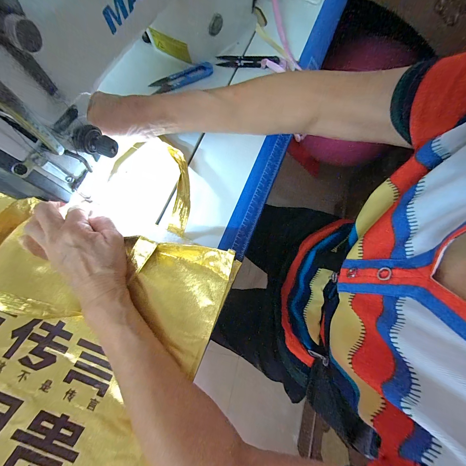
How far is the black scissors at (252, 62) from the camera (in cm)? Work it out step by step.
Edge pixels: (217, 60), (281, 61)
True span across the line of sight ≈ 10.4 cm
Span in pixels = √((281 − 217)² + (61 − 60)²) = 64 px
Focal length ≈ 220 px
Depth = focal length × true span ÷ span in pixels = 220 × 10.4 ÷ 64 = 35.8 cm
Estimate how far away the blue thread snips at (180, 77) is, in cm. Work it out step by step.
Edge pixels: (150, 87), (211, 63)
True span across the line of sight ≈ 10.2 cm
Span in pixels = √((211 − 150)² + (87 − 63)²) = 66 px
Depth = focal length × true span ÷ span in pixels = 220 × 10.2 ÷ 66 = 34.0 cm
